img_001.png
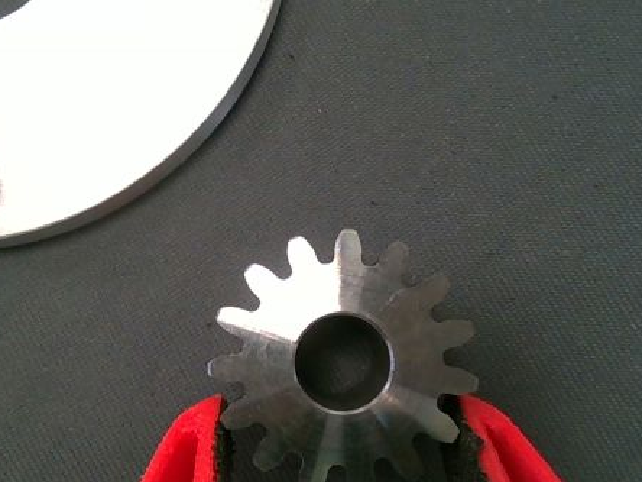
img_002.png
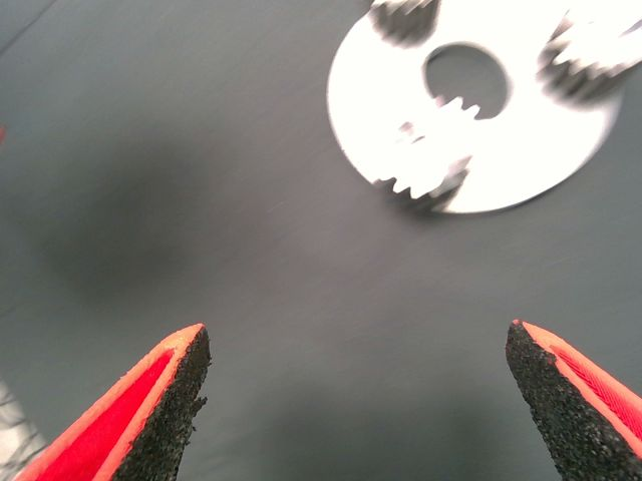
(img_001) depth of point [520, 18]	12.2 centimetres
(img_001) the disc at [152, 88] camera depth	10.9 centimetres
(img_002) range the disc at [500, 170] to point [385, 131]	6.0 centimetres
